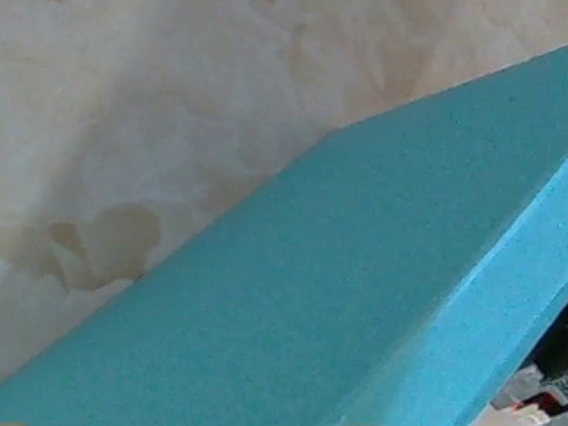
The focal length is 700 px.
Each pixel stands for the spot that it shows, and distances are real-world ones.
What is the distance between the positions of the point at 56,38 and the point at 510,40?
25.7 centimetres

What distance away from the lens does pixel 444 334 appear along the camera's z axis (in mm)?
113

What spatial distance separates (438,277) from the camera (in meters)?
0.121

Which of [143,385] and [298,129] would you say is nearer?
[143,385]

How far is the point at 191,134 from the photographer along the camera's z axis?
232 mm

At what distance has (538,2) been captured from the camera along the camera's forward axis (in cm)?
39.4

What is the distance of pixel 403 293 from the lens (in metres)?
0.123

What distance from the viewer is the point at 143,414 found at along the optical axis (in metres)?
0.129

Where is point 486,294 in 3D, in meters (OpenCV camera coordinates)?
(0.032, 0.013, 0.119)

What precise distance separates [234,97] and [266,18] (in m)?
0.033

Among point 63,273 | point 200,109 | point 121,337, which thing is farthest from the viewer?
point 200,109

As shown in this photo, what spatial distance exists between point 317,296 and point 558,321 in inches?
4.58

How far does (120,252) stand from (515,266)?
5.01 inches

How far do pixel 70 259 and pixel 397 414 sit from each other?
4.93 inches

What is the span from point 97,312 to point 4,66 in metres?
0.076

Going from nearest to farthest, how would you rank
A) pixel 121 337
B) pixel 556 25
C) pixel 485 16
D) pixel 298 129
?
pixel 121 337 → pixel 298 129 → pixel 485 16 → pixel 556 25

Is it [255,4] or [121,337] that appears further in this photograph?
[255,4]

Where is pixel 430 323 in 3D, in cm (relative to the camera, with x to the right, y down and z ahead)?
(2.2, 1.7, 11.2)

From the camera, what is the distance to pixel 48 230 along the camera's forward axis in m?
0.196

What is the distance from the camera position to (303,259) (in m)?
0.162

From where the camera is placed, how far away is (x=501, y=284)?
122 mm

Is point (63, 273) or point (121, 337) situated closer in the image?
point (121, 337)

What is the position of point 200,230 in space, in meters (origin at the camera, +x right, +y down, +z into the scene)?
(-0.029, 0.006, 0.236)
